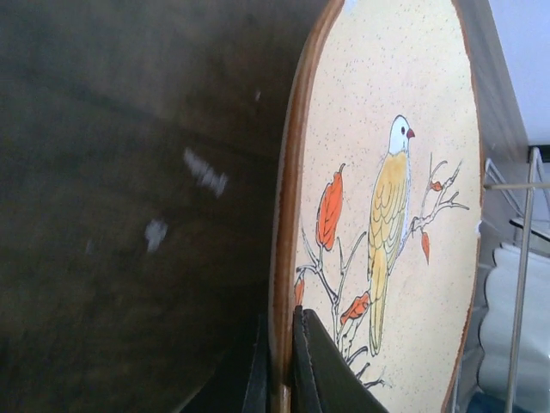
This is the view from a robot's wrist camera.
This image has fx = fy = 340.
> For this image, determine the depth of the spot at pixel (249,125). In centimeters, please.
9.4 cm
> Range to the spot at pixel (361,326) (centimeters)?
13.3 cm
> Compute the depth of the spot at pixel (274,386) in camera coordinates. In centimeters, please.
7.0 cm
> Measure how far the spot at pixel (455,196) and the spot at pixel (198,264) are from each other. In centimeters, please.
17.0 cm
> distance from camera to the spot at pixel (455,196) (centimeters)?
19.7 cm
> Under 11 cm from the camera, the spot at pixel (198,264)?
Yes
